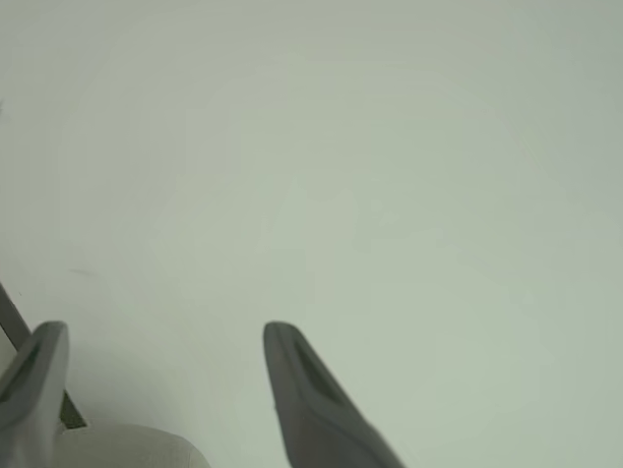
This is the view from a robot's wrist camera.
deeper object, the spot at 440,397 vs the spot at 286,89 ... the spot at 440,397
depth order the spot at 22,205 vs the spot at 415,238 - farther ... the spot at 415,238
the spot at 600,71 z-depth ... 74.7 centimeters
depth of the spot at 618,16 ... 71.8 centimeters
